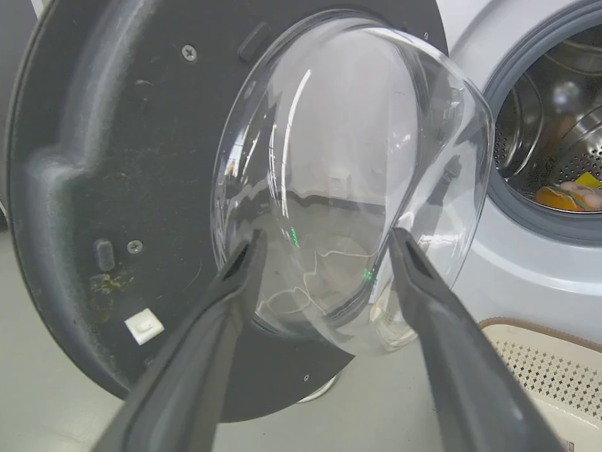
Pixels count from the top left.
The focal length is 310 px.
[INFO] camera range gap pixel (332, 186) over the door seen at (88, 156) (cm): 5
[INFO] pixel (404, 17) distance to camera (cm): 27
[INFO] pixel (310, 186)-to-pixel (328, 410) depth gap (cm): 40
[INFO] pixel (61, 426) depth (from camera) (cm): 65
